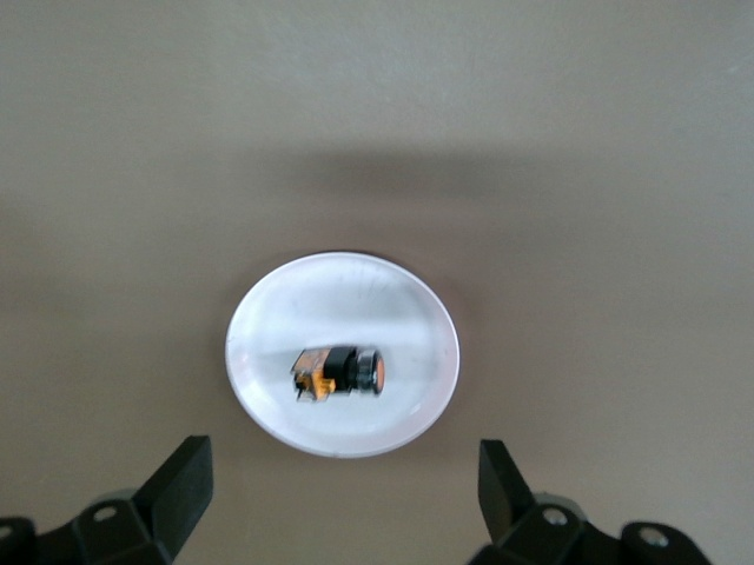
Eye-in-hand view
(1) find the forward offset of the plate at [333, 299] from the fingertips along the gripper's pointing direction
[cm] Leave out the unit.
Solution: 20.3
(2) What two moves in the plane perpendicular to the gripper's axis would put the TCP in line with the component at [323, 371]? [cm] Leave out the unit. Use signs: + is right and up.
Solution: -3.1, -2.8
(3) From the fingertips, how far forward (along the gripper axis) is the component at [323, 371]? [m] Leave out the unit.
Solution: 0.182
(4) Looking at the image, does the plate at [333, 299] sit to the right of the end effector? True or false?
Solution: False
